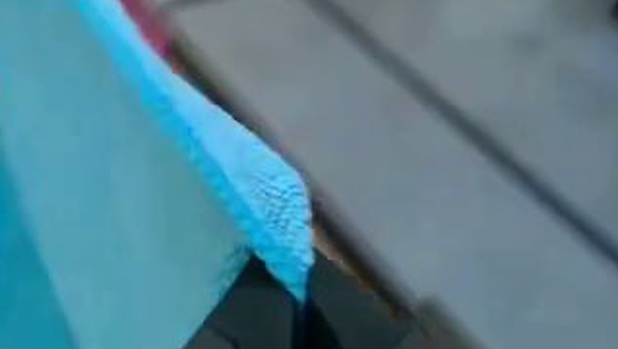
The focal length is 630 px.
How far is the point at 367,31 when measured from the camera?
2.374 metres

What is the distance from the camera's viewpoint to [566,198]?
1981 millimetres

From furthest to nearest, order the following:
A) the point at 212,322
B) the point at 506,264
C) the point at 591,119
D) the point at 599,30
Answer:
1. the point at 599,30
2. the point at 591,119
3. the point at 506,264
4. the point at 212,322

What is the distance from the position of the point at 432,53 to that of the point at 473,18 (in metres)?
0.347

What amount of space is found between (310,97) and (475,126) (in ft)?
1.786

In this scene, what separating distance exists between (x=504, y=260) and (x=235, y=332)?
5.853 ft

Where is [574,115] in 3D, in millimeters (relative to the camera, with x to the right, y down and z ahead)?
(897, -202, 2272)

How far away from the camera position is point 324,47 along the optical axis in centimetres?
225.6

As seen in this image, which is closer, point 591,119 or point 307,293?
point 307,293

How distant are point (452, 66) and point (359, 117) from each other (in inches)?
19.63

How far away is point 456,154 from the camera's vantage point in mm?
2014

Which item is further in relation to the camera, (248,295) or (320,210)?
(320,210)

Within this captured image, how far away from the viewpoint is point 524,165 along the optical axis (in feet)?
6.706

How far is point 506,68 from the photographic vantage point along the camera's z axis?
2384 millimetres

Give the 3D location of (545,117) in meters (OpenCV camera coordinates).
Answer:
(0.790, -0.193, 2.239)

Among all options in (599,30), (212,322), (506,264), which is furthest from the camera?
(599,30)

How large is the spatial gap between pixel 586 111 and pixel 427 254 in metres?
0.968

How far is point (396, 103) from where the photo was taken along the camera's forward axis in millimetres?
2125

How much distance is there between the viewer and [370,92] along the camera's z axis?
2.138 metres

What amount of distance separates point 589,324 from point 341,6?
1410 millimetres

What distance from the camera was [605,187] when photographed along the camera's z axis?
6.731 ft

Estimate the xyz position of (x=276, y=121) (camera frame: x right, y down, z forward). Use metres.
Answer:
(-0.106, -0.164, 1.949)

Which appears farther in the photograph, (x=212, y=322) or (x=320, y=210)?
(x=320, y=210)
